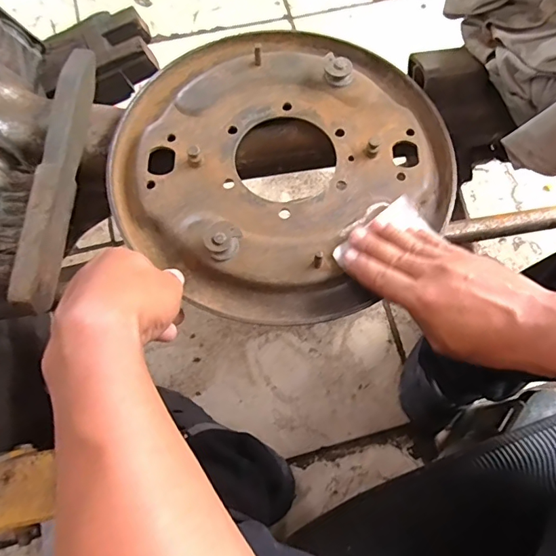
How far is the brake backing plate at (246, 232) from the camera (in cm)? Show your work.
Endpoints: (106, 177), (456, 177)
Real span ≈ 31.8 cm
Span in pixels = 456 - 106 = 350 px
Focal length ≈ 460 px
Distance = focal length × real span / span in pixels = 460 × 31.8 / 350 = 41.8 cm
